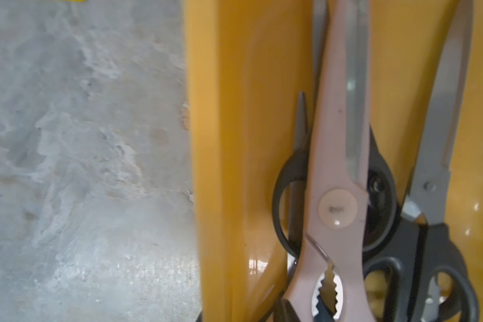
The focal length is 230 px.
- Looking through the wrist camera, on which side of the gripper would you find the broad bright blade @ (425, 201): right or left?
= right
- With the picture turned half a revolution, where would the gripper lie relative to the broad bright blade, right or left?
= right
